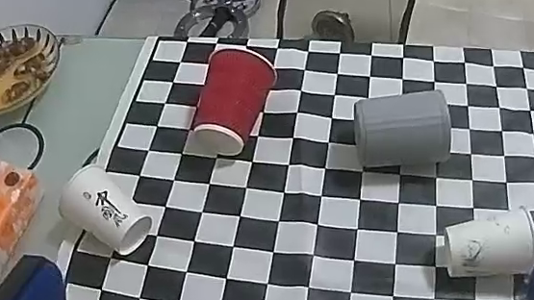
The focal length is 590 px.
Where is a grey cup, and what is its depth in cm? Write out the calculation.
Position in the image: (402, 128)
Edges: (354, 136), (450, 127)
Span in the image = √((450 - 354)² + (136 - 127)²) = 96 px
Actual span ≈ 11.1 cm
Distance from the camera = focal length × actual span / span in the image = 590 × 11.1 / 96 = 68.2 cm
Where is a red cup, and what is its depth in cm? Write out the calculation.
Position in the image: (232, 99)
Edges: (215, 156), (247, 49)
Span in the image = √((247 - 215)² + (156 - 49)²) = 112 px
Actual span ≈ 13.6 cm
Distance from the camera = focal length × actual span / span in the image = 590 × 13.6 / 112 = 71.6 cm
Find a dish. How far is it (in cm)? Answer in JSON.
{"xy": [8, 68], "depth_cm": 82.7}
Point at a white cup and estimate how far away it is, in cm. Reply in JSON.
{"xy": [104, 210], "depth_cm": 60.8}
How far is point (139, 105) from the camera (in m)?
0.79
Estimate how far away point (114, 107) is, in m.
0.79
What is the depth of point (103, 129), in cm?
76.4
